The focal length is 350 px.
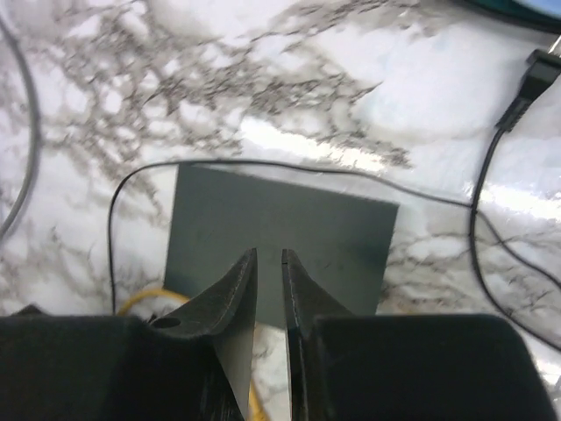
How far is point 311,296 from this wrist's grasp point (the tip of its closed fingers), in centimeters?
6.0

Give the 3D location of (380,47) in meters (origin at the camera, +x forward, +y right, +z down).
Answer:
(0.221, 0.063, -0.106)

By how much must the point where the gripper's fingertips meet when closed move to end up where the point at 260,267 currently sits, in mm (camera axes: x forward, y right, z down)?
(86, -9, 18)

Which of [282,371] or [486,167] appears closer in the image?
[486,167]

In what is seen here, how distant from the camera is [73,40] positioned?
313 millimetres

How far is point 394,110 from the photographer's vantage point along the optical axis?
221 millimetres

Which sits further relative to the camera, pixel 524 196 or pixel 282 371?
pixel 282 371

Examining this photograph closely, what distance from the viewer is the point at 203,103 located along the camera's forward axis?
0.27m

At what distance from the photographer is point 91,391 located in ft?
0.10

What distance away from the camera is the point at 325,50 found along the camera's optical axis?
0.766ft

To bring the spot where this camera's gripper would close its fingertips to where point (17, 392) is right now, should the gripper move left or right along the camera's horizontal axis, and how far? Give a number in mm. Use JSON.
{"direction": "left", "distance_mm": 17}

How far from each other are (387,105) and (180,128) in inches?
6.36

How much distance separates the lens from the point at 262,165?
256 mm

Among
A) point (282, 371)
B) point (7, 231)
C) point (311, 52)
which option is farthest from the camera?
point (7, 231)

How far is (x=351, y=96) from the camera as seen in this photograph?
9.06 inches

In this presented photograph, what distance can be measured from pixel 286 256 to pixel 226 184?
0.12 metres

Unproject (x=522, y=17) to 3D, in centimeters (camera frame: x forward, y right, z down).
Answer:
(18.6, 13.1, -10.6)

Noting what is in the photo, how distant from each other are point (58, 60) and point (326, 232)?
30.5 cm

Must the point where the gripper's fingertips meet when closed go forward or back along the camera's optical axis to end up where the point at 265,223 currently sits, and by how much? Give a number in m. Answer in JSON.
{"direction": "forward", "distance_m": 0.083}

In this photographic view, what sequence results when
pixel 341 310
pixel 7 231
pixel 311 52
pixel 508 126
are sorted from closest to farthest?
pixel 341 310
pixel 508 126
pixel 311 52
pixel 7 231

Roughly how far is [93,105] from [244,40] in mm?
158

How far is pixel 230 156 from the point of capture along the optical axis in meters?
0.27

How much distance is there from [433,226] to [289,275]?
145 mm

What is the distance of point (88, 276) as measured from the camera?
13.00 inches

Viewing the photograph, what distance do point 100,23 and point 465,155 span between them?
0.32 m

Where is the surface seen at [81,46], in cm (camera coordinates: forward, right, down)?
(31.0, -18.4, -15.1)
